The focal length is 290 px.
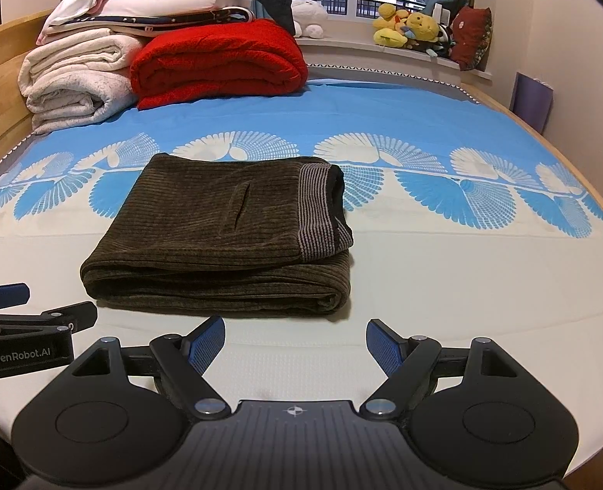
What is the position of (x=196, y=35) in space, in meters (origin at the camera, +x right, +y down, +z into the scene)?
(-0.308, -0.633, 0.657)

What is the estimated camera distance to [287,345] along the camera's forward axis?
27.3cm

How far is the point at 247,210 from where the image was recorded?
0.334 meters

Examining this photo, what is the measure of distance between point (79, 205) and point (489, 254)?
717 mm

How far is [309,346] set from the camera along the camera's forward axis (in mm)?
273

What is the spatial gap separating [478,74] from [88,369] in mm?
1704

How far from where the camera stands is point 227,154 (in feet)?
1.801

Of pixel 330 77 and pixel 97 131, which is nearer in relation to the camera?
pixel 97 131

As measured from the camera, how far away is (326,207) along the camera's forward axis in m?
0.305

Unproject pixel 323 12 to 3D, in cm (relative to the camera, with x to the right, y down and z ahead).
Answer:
(11.2, -113.1, 106.8)

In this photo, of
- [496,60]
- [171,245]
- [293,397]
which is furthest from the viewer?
[496,60]

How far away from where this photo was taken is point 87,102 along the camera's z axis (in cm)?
71.7

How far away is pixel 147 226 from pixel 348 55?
1.251 metres

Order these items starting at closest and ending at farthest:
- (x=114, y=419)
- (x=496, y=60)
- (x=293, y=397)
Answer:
(x=114, y=419) → (x=293, y=397) → (x=496, y=60)

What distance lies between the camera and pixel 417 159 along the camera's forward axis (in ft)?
1.836

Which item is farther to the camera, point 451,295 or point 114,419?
point 451,295

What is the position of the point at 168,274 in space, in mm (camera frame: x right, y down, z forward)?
(-135, 29, 272)

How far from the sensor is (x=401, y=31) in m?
1.082

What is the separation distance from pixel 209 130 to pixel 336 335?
0.572 meters

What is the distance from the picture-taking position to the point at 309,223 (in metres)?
0.294

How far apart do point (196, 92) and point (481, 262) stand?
0.900 meters

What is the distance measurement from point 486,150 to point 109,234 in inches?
33.70

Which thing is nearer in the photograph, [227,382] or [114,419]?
[114,419]
